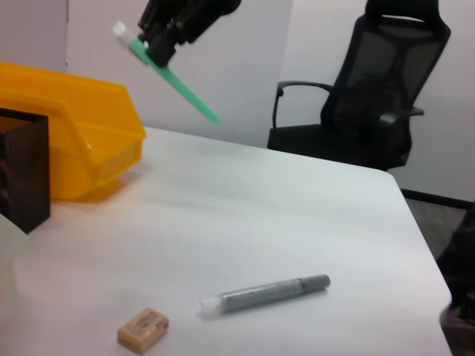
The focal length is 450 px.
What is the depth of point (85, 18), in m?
0.823
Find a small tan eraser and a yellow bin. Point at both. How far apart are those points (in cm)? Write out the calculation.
Small tan eraser: at (144, 330), depth ≈ 31.7 cm
Yellow bin: at (96, 127), depth ≈ 60.3 cm
Gap across the image ≈ 21.1 cm
Depth gap = 60.3 - 31.7 = 28.6 cm
Total distance = √(gap across the image² + depth gap²) = √(21.1² + 28.6²) = 35.5 cm
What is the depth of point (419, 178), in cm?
279.0
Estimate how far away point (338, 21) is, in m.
2.445
